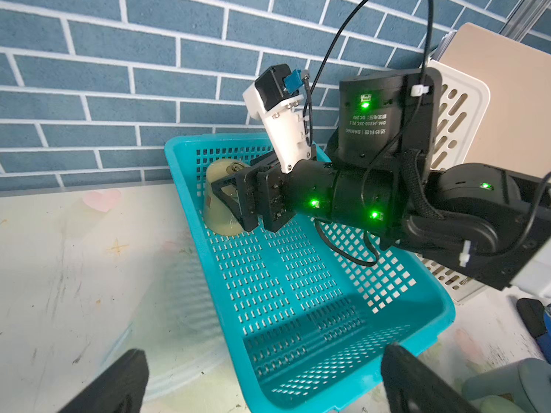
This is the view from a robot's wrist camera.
Need the left-right offset of the teal basket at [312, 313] wrt the fingertips. Use centimetres. Roughly is fine. Just the number. Use signs: + is right.

7

Is the gripper going to be short of the teal basket even after moving 30 centimeters in the direction it points? (Y/N)

N

